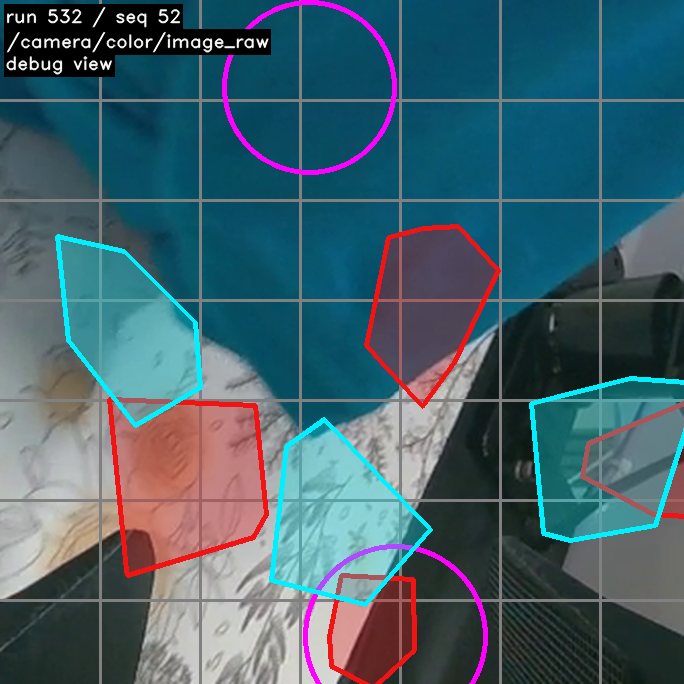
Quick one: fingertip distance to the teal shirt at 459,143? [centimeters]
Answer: About 7.5 cm.
